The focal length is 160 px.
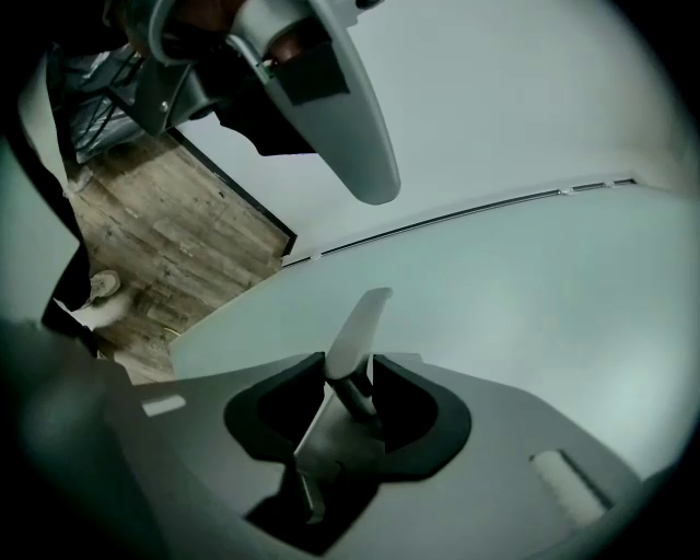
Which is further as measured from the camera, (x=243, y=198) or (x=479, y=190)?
(x=243, y=198)

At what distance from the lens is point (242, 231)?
89.5 cm

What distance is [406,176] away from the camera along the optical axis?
2.117ft

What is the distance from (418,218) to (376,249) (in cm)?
23.3

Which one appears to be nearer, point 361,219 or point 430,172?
point 430,172

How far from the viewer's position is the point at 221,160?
0.693 m

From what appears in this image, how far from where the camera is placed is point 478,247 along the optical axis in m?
0.496

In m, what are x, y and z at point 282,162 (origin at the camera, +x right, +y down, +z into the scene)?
(-0.356, -0.590, 0.717)

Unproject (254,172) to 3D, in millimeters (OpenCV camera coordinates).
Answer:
(-556, -596, 771)

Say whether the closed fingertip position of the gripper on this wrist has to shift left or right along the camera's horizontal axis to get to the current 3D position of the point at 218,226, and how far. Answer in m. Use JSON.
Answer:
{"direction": "left", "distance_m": 0.753}

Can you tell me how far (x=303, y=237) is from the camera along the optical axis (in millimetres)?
1099

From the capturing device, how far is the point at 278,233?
1.125 meters

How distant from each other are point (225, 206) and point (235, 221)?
4.41 inches

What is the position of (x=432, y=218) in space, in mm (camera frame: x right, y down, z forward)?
(347, -250, 644)

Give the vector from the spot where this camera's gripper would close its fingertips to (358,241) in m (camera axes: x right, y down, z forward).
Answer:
(0.040, -0.227, 0.696)

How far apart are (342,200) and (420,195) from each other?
41.7 centimetres

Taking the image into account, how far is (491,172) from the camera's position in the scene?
50.1 centimetres

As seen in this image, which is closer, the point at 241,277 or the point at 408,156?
the point at 408,156

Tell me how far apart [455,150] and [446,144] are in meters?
0.043

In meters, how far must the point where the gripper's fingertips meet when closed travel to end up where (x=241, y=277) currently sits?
1.008

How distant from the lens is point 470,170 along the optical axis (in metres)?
0.535

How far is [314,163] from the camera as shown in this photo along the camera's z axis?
28.03 inches

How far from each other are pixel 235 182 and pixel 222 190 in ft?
0.334

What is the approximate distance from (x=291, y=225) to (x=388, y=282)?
2.749ft
